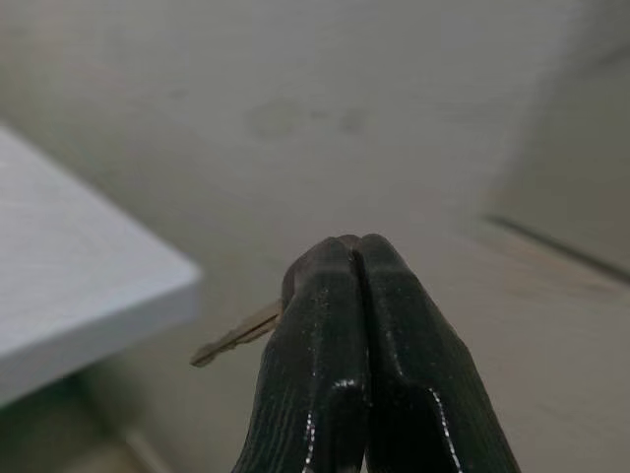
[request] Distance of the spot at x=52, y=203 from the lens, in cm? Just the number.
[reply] 43.2
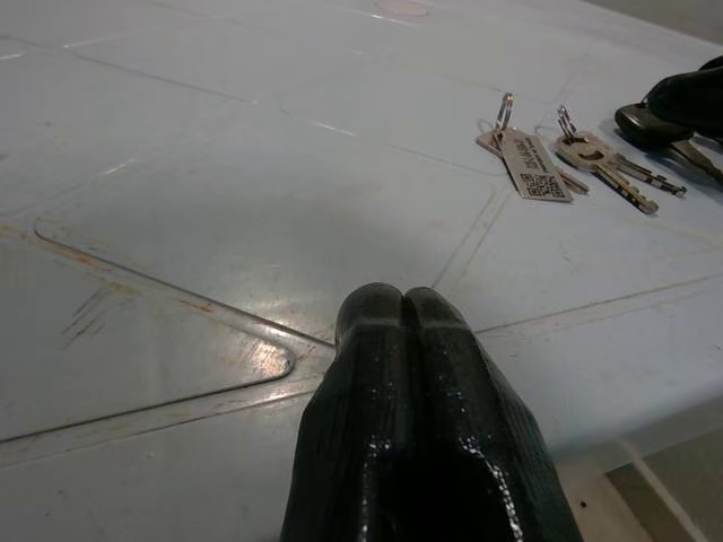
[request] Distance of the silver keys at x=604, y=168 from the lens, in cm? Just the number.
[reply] 19.7
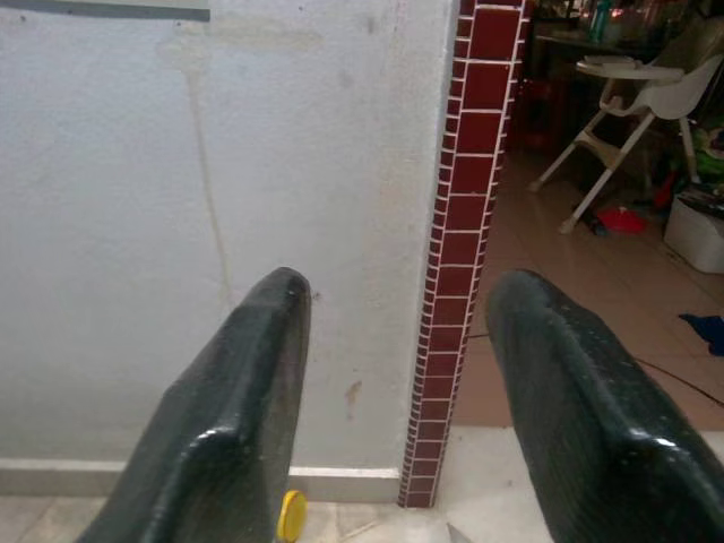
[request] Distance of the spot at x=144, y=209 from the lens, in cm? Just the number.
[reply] 60.1
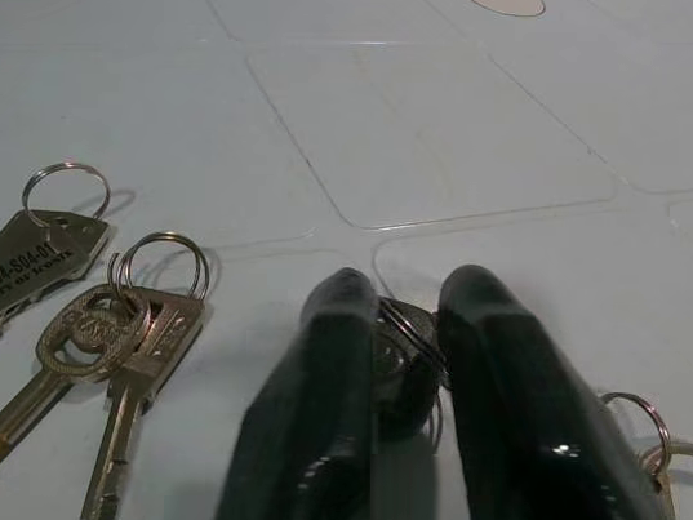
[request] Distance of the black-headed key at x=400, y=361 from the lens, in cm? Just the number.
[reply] 11.7
